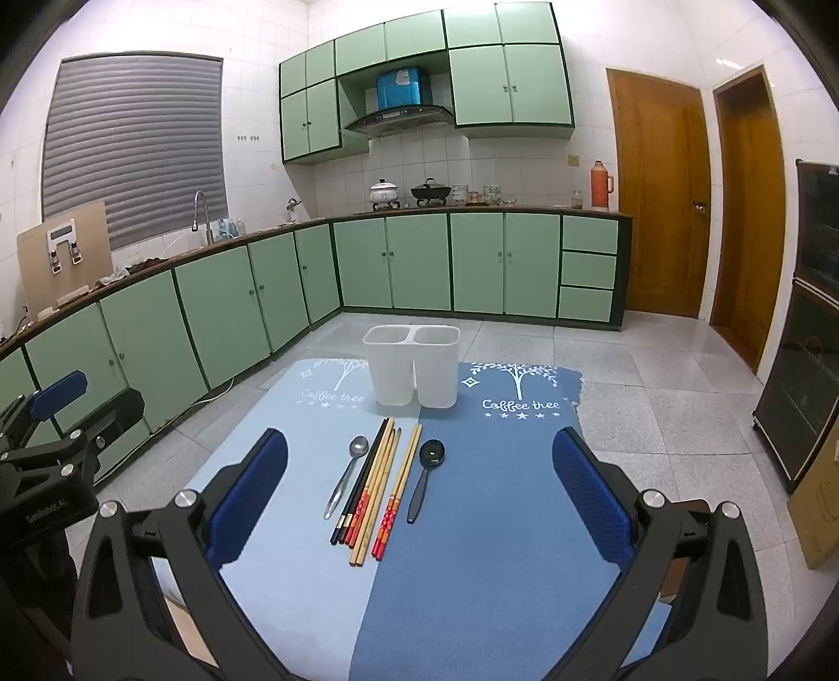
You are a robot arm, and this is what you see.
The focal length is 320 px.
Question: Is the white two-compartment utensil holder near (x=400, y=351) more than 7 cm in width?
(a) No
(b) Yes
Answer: b

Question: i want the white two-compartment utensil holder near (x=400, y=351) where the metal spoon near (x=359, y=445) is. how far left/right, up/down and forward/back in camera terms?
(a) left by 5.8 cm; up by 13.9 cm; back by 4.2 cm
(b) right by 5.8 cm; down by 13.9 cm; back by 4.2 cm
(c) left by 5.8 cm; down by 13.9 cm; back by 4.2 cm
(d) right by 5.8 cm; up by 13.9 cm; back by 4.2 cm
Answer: c

